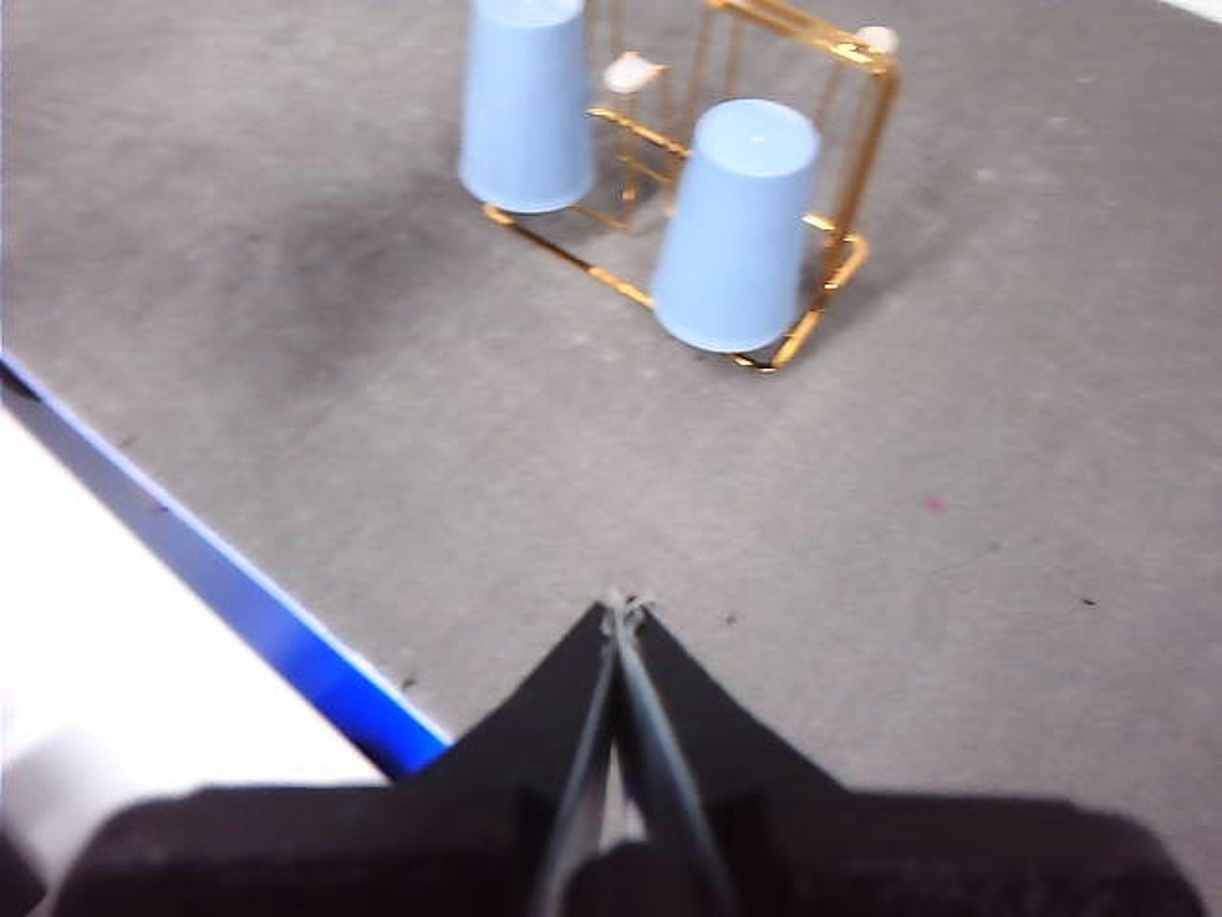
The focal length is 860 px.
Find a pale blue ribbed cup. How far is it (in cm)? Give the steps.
Position in the image: (728, 277)
Edge pixels: (719, 351), (749, 101)
Apparent size = √((749 - 719)² + (351 - 101)²) = 252 px
Physical size ≈ 12.5 cm
Distance from the camera = focal length × physical size / apparent size = 860 × 12.5 / 252 = 42.7 cm
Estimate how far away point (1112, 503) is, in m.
0.475
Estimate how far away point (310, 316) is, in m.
0.525
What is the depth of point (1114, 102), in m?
0.635
